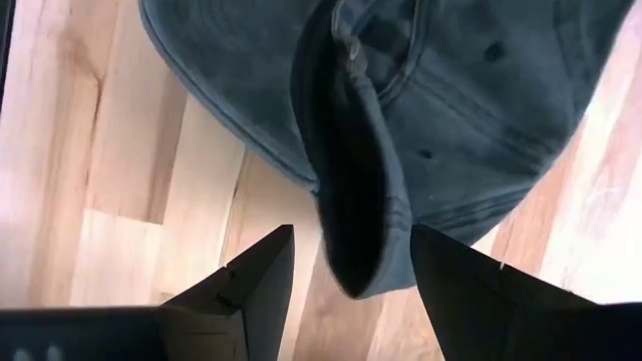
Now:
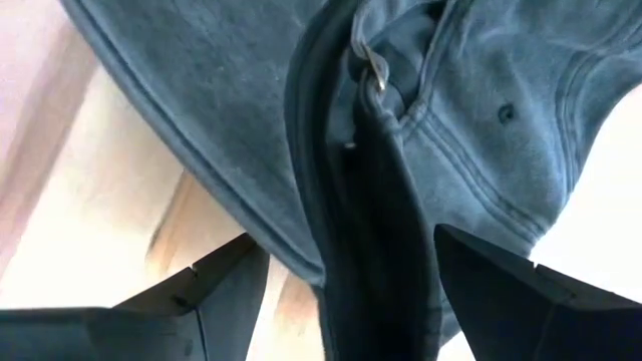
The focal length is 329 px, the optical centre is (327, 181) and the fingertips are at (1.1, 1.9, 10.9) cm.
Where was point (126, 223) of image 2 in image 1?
[220, 179]
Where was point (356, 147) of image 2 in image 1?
[350, 105]
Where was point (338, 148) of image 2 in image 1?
[338, 109]
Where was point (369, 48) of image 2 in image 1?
[348, 32]
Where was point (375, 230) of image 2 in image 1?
[369, 161]
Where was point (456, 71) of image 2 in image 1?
[441, 28]
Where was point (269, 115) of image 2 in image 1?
[279, 94]
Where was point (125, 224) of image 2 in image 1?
[219, 181]
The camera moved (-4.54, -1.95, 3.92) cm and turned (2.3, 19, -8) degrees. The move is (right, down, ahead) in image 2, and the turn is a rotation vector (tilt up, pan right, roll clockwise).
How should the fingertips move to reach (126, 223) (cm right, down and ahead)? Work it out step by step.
In image 1: (220, 179)
Lens distortion: small
Without the rotation = (220, 179) rotated by (-2.3, -19, 8) degrees = (80, 167)
Parallax in y = 167 − 223 = -56 px
Pixels from centre = 167 − 181 = -14 px
Depth = (focal length × move down − pixels from centre × move ahead) ÷ parallax = (329 × (-1.95) − (-14) × 3.92) ÷ (-56) = (-641.55 − (-54.88)) ÷ (-56) = -586.67 ÷ (-56) = 10.5 cm
Right of the camera = (x − centre x) × depth ÷ focal length = (126 − 327) × 10.5 ÷ 329 = -6.4 cm
Down from the camera = (y − centre y) × depth ÷ focal length = (223 − 181) × 10.5 ÷ 329 = 1.3 cm
Offset = (right, down, depth) − fingertips = (-6.4, 1.3, 10.5) − (1.1, 1.9, 10.9) = (-7.5, -0.6, -0.4) cm
Would the fingertips close on that exact spot? no
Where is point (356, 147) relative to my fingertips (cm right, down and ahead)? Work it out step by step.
In image 1: (350, 105)
Lens distortion: small
Without the rotation = (350, 105) rotated by (-2.3, -19, 8) degrees = (249, 113)
Parallax in x = 249 − 356 = -107 px
Pixels from centre = 249 − 327 = -78 px
Depth = (focal length × move right − pixels from centre × move ahead) ÷ parallax = (329 × (-4.54) − (-78) × 3.92) ÷ (-107) = (-1493.66 − (-305.76)) ÷ (-107) = -1187.9 ÷ (-107) = 11.1 cm
Right of the camera = (x − centre x) × depth ÷ focal length = (356 − 327) × 11.1 ÷ 329 = 1.0 cm
Down from the camera = (y − centre y) × depth ÷ focal length = (147 − 181) × 11.1 ÷ 329 = -1.1 cm
Offset = (right, down, depth) − fingertips = (1.0, -1.1, 11.1) − (1.1, 1.9, 10.9) = (-0.1, -3.0, 0.2) cm
Would the fingertips close on that exact spot? no
